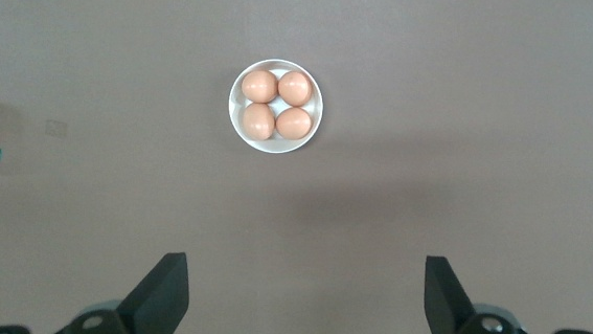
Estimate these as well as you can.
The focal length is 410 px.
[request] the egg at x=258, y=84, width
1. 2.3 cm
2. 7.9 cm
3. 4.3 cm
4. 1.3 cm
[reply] 3. 4.3 cm
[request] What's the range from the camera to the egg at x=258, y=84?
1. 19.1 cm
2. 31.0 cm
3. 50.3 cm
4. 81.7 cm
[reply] 3. 50.3 cm
